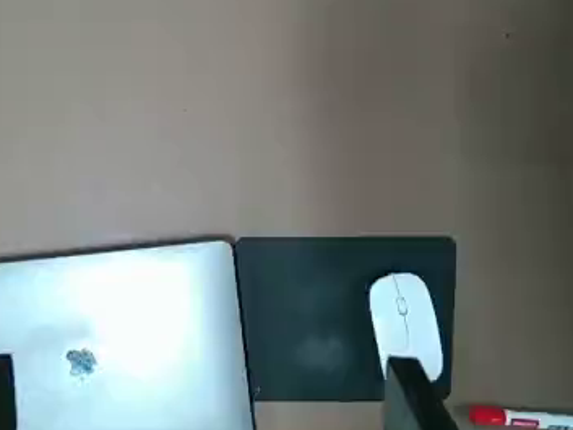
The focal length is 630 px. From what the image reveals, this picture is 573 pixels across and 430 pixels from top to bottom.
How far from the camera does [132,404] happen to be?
2.006ft

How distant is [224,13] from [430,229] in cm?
27.6

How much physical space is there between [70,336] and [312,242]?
245mm

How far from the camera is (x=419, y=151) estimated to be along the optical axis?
58.8cm

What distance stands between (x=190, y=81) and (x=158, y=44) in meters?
0.044

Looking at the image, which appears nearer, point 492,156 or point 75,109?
point 75,109

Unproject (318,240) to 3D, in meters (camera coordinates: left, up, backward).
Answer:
(-0.029, -0.023, -0.597)

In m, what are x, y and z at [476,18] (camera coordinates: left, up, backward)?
(-0.170, 0.178, -0.567)

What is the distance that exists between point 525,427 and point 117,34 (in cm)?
53.5

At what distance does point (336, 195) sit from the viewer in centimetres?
59.1

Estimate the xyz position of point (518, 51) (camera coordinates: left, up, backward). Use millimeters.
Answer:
(-210, 149, -576)

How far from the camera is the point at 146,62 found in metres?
0.554

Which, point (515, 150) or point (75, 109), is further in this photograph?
point (515, 150)

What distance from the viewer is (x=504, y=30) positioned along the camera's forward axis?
1.873ft

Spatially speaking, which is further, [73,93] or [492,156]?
[492,156]

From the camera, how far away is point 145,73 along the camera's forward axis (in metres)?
0.556

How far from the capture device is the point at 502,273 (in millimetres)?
617

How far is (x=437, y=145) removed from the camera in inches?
23.16

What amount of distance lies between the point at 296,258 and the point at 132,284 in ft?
0.509

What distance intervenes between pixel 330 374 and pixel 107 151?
0.982 ft

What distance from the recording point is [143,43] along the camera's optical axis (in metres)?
0.550
